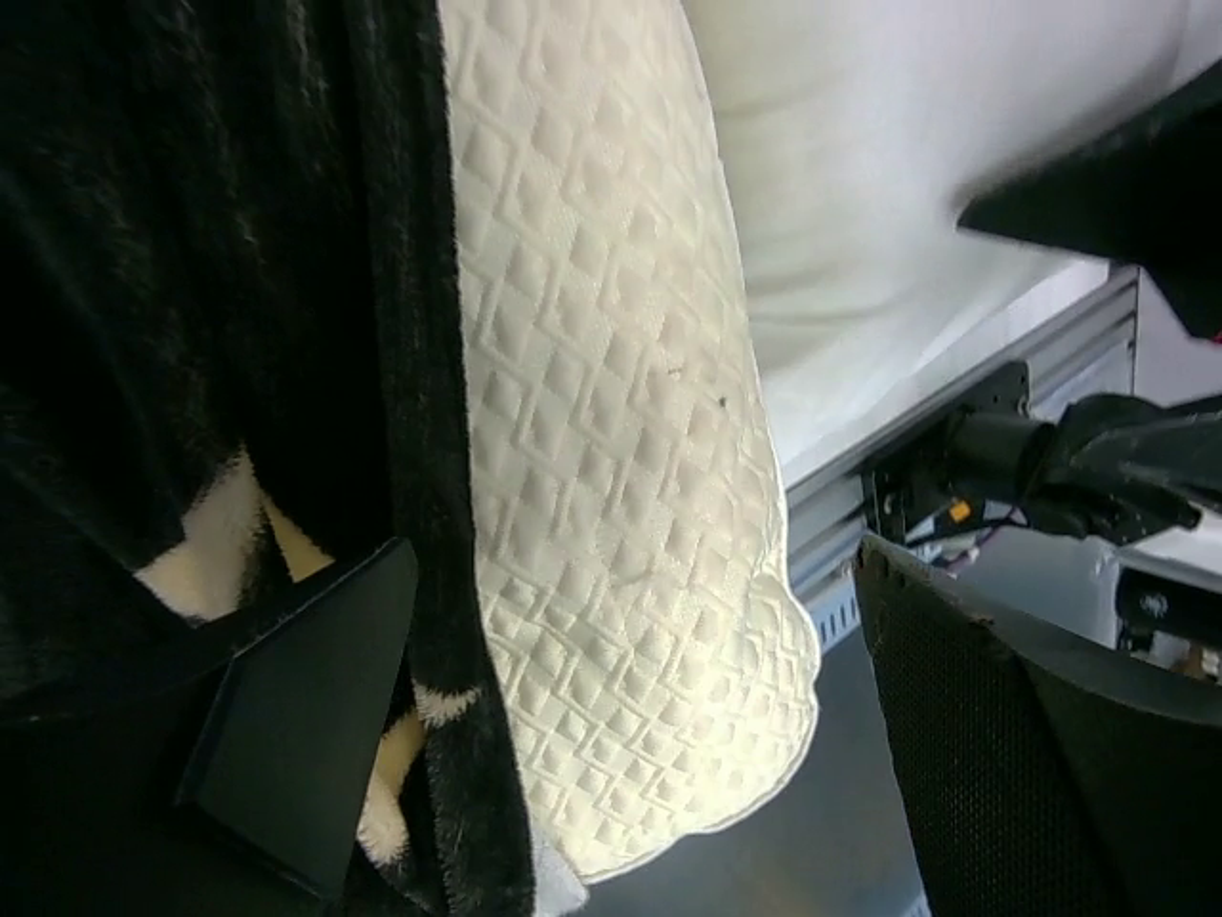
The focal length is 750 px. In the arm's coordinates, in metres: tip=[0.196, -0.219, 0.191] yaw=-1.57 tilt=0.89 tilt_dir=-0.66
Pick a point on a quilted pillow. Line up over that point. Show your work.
Quilted pillow: pixel (611, 480)
Where the gripper would land: (515, 507)
Error right in the image ≈ 0.023 m
Error up in the image ≈ 0.005 m
Image right, in the arm's axes = (cos(yaw), sin(yaw)) = (cos(-1.57), sin(-1.57)) = (0.001, -1.000)
Image up, in the arm's axes = (-sin(yaw), cos(yaw)) = (1.000, 0.001)
Move = error right × image right + error up × image up = 0.023 × (0.001, -1.000) + 0.005 × (1.000, 0.001) = (0.005, -0.023) m
Target = tip + move = (0.196, -0.219) + (0.005, -0.023) = (0.201, -0.242) m
Distance to move = √(0.005² + (-0.023)²) = 0.024 m
Already lined up (within 0.02 m)? 0.024 ≥ 0.02, so no
